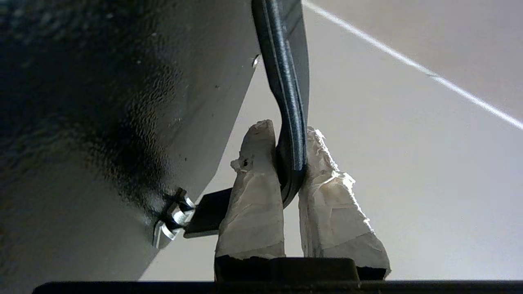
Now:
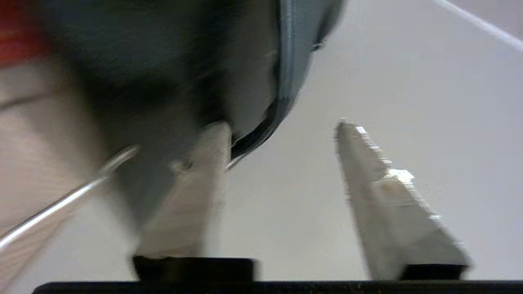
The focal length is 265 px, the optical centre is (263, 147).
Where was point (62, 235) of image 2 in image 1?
out of view
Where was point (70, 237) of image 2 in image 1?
out of view
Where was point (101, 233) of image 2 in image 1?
out of view
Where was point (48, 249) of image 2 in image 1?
out of view
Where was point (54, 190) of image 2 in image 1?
out of view
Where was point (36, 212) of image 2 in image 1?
out of view
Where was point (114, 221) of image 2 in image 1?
out of view
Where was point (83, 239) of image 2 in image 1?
out of view
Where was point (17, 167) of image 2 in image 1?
out of view
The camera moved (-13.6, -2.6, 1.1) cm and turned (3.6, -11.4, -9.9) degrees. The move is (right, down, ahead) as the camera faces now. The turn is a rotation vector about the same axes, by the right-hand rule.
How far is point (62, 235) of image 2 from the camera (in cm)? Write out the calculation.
Match in image 1: out of view, so can't triangulate
Depth by eye ≈ 33.2 cm
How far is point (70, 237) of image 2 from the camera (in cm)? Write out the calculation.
Match in image 1: out of view, so can't triangulate
Depth by eye ≈ 33.2 cm
